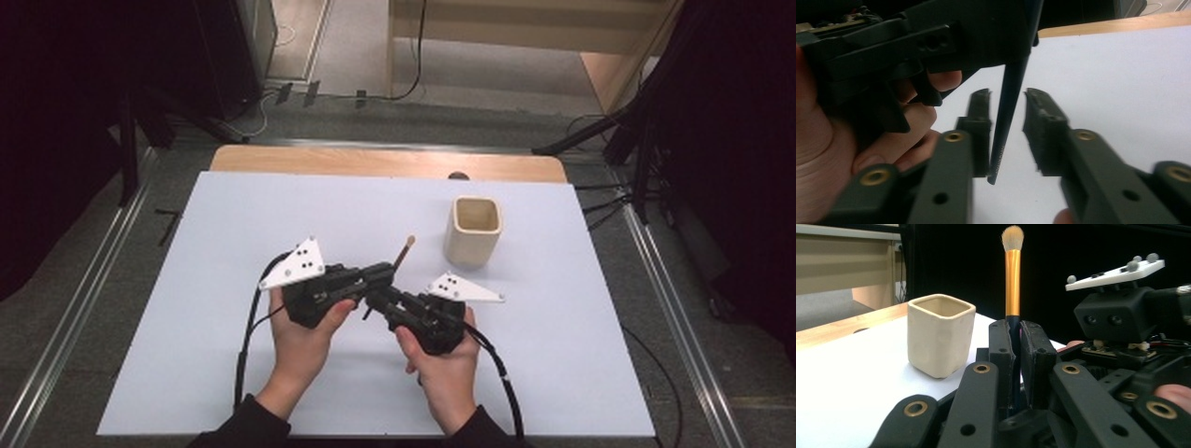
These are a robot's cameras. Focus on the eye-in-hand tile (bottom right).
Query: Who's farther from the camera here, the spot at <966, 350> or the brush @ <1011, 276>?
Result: the spot at <966, 350>
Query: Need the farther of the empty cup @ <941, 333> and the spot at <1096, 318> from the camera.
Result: the empty cup @ <941, 333>
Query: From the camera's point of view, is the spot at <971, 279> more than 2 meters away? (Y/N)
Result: N
